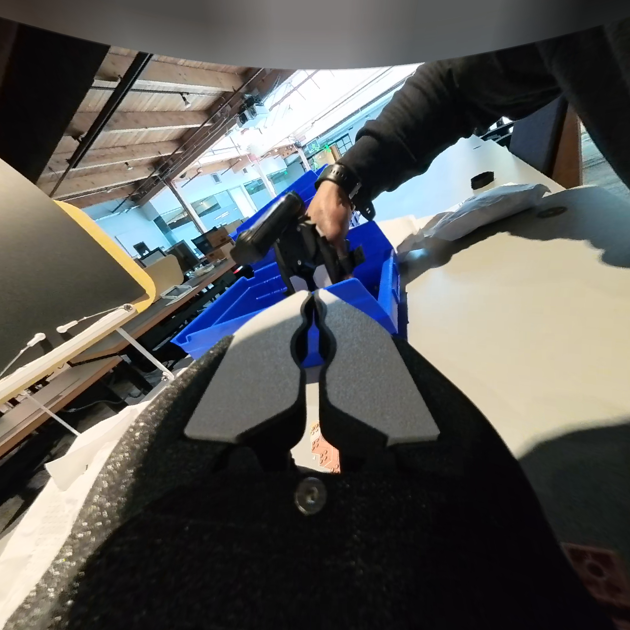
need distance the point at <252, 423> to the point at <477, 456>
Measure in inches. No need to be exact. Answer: 2in.
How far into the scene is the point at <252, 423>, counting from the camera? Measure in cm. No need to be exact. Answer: 7cm.
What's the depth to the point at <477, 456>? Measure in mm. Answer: 59mm.
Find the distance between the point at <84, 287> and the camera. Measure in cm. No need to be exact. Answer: 44cm.
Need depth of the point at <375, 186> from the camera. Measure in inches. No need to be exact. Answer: 15in.
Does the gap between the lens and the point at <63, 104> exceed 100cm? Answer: Yes.
